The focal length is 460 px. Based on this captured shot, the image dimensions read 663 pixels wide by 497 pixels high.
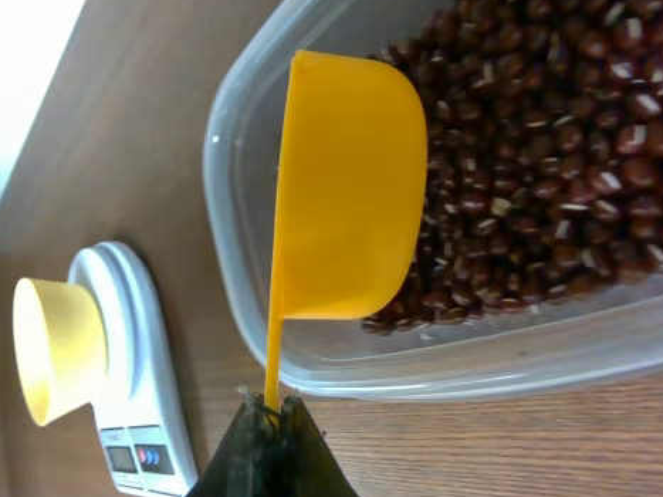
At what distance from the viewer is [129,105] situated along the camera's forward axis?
0.39 m

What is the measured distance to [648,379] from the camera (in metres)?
0.15

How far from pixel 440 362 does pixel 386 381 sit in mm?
16

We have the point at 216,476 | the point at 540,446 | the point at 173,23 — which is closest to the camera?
the point at 216,476

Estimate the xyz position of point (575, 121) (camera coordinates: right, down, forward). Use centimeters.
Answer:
(6.1, -3.2, 12.2)

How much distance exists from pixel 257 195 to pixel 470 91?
0.08 meters

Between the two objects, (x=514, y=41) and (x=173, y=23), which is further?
(x=173, y=23)

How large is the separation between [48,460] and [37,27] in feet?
1.97

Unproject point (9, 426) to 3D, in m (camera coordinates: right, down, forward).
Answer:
(-0.646, 0.359, 0.851)

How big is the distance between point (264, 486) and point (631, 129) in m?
0.11

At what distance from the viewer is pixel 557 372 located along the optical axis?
10.2 cm

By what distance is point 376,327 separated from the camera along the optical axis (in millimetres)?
164

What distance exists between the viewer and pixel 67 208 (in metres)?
0.53

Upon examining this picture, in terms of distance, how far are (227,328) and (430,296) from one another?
0.18 m

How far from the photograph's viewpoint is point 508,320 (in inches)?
5.48

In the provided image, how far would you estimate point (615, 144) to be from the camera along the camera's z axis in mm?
115

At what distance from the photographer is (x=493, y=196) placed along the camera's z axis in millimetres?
140

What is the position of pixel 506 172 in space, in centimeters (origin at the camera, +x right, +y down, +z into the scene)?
(4.9, -2.2, 13.7)

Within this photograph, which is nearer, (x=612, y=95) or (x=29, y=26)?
(x=612, y=95)

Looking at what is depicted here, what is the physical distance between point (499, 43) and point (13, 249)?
2.810 ft

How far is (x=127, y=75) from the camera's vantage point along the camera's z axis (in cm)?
39.2

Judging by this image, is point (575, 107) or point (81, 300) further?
point (81, 300)

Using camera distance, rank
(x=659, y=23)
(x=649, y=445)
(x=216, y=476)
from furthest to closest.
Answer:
(x=649, y=445) > (x=659, y=23) > (x=216, y=476)
